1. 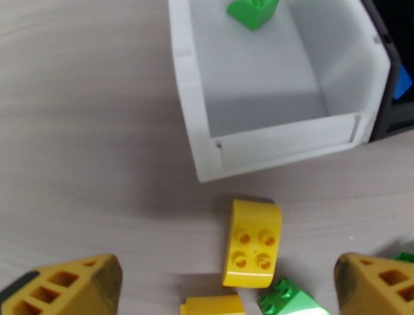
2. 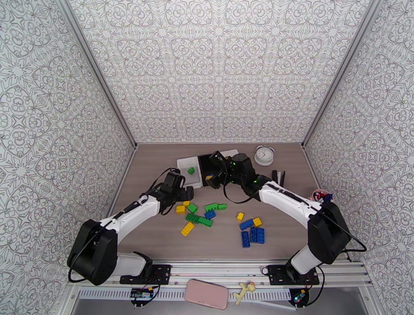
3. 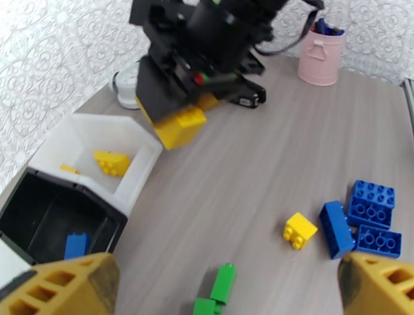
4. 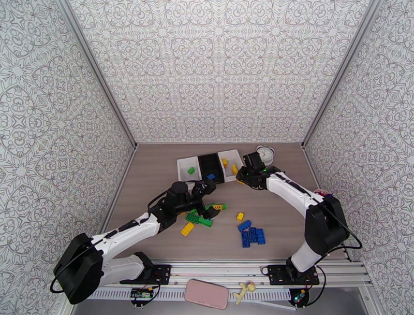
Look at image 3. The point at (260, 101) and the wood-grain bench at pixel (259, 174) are 0.160 m apart.
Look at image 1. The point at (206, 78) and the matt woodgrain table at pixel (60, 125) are 0.126 m apart.
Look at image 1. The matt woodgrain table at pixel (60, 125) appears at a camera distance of 0.180 m.
